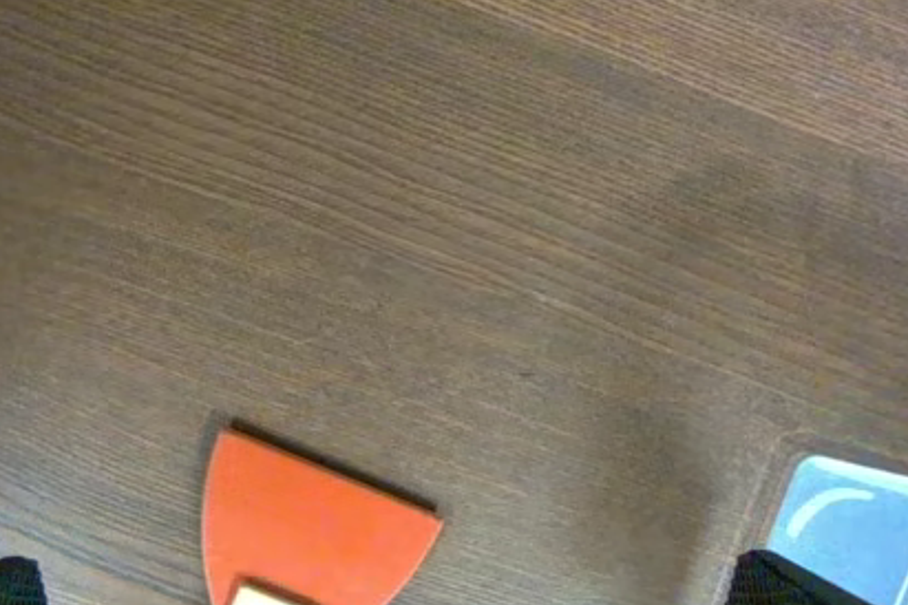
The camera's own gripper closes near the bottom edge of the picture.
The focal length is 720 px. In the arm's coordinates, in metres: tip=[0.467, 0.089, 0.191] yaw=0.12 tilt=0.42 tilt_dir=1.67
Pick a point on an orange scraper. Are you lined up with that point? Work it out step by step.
Orange scraper: at (319, 544)
Going straight down, the gripper lands at: (387, 404)
Offset right in the picture ~ -0.027 m
Offset up in the picture ~ -0.057 m
Picture right, in the arm's axes = (cos(yaw), sin(yaw)) = (cos(0.12), sin(0.12)) = (0.993, 0.120)
Picture up, in the arm's axes = (-sin(yaw), cos(yaw)) = (-0.120, 0.993)
Move = offset right * picture right + offset up * picture up = -0.027 * (0.993, 0.120) + (-0.057) * (-0.120, 0.993) = (-0.020, -0.060) m
Goal = tip + move = (0.467, 0.089) + (-0.020, -0.060) = (0.447, 0.029) m
Length of the move = sqrt((-0.020)**2 + (-0.060)**2) = 0.063 m
Lined up (within 0.02 m)? 0.063 >= 0.02, so no
